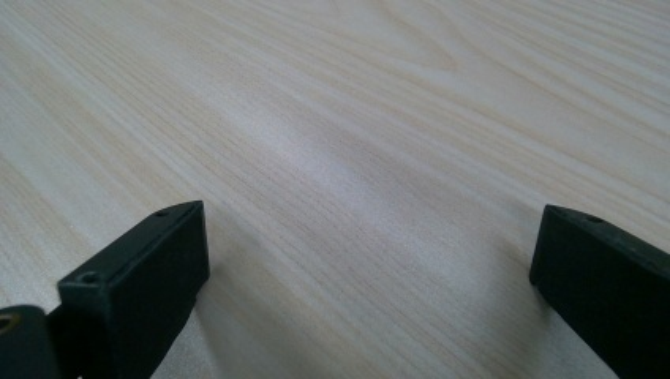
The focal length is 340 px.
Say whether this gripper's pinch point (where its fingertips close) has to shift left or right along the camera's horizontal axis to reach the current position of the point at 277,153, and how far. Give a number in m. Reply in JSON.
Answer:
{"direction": "left", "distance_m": 0.028}

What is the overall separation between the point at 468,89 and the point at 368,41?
0.148 feet

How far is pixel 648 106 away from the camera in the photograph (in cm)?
12.6

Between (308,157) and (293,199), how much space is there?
0.054 ft

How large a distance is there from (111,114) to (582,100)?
0.17 m

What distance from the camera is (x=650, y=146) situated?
4.65 inches

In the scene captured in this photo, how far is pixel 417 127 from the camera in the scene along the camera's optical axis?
0.401 feet

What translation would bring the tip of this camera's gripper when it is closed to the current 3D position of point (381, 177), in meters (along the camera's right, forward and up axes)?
(0.007, 0.000, 0.010)

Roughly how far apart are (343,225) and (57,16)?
16.1cm

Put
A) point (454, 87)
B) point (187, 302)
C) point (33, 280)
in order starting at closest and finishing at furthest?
1. point (187, 302)
2. point (33, 280)
3. point (454, 87)

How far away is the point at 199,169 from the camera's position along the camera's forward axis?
4.51 inches

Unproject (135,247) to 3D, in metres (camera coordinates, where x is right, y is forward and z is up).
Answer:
(-0.037, 0.063, -0.011)

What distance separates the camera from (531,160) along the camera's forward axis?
0.12 metres

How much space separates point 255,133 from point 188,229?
0.177 feet

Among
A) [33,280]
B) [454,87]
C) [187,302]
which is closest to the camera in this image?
[187,302]

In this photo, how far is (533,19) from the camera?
0.15 m

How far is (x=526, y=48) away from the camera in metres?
0.14

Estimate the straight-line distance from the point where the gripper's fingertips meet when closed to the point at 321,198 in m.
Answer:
0.01

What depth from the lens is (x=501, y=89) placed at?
0.13 m

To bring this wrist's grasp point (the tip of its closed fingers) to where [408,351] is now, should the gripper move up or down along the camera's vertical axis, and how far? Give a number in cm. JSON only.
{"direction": "down", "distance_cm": 3.6}

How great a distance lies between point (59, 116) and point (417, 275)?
0.14 metres

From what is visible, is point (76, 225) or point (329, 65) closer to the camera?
point (76, 225)

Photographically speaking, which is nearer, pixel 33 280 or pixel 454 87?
pixel 33 280

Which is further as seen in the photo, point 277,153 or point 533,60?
point 533,60

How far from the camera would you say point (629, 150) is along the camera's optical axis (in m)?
0.12

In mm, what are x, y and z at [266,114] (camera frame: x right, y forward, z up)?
(-25, 125, 27)

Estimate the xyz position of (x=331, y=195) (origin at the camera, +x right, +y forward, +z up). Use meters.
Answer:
(-0.001, 0.110, -0.002)
